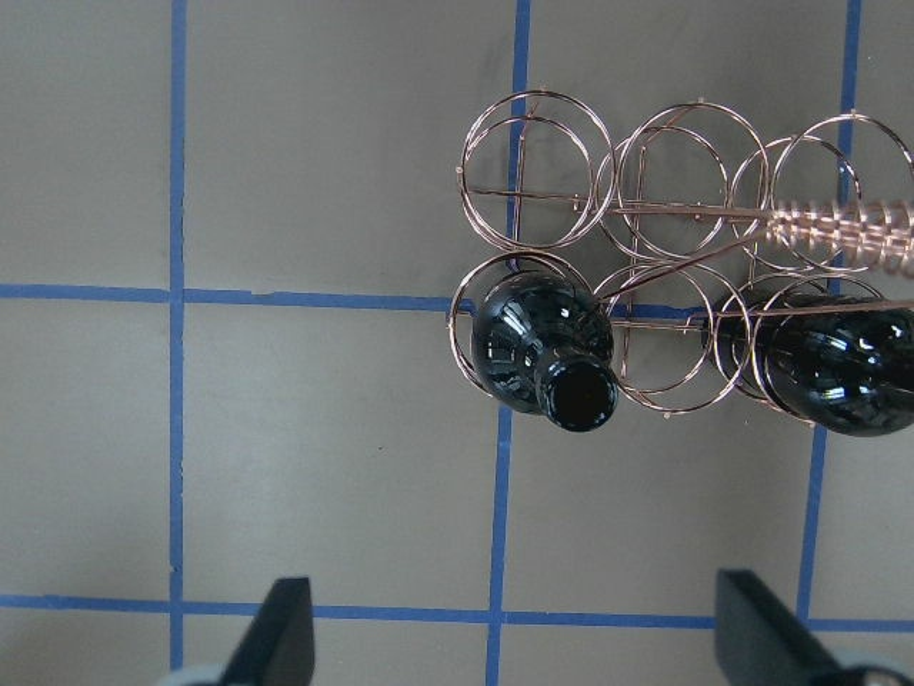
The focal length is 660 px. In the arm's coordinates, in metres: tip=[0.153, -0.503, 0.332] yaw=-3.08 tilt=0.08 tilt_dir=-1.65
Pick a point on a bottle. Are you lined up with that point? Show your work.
Bottle: pixel (540, 327)
Where the gripper would land: (473, 404)
Gap right in the image: about 0.029 m
Gap up in the image: about 0.059 m
Image right, in the arm's axes = (cos(yaw), sin(yaw)) = (cos(-3.08), sin(-3.08)) = (-0.998, -0.062)
Image up, in the arm's axes = (-sin(yaw), cos(yaw)) = (0.062, -0.998)
Move = gap right * image right + gap up * image up = 0.029 * (-0.998, -0.062) + 0.059 * (0.062, -0.998) = (-0.025, -0.061) m
Target = tip + move = (0.153, -0.503) + (-0.025, -0.061) = (0.128, -0.564) m
Distance to move = sqrt((-0.025)^2 + (-0.061)^2) = 0.066 m
Lined up (within 0.02 m)? 0.066 >= 0.02, so no
